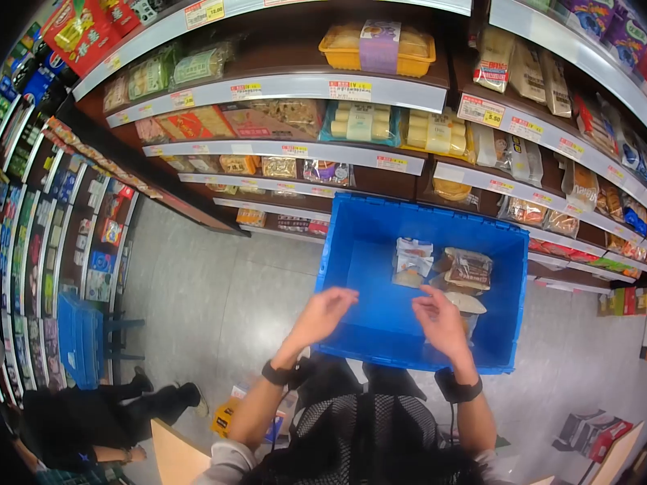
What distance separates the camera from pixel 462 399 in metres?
0.306

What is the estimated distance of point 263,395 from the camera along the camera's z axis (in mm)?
345

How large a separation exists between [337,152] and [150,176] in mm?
894

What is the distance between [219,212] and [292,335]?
116.9 centimetres

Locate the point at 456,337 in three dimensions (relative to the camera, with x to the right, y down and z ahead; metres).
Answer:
(0.214, 0.154, 0.341)

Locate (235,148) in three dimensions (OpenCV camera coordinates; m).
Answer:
(-0.228, -0.242, 0.580)

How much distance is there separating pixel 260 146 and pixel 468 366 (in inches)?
24.85

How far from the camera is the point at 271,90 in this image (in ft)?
1.322

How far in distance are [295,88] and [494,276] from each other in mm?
822

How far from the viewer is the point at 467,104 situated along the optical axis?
27.4cm

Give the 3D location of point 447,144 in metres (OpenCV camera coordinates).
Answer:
(0.244, -0.197, 0.422)

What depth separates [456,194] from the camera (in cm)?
62.3

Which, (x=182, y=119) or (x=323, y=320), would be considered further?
(x=182, y=119)

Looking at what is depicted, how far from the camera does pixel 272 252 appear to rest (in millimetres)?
1524

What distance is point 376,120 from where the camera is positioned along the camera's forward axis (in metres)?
0.471

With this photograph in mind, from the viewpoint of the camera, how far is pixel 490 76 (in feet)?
0.793

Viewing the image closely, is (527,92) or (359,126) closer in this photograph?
(527,92)

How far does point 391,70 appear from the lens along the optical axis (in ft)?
0.908

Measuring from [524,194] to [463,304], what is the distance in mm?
441

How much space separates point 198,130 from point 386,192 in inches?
21.41

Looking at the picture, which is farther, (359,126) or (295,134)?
(295,134)
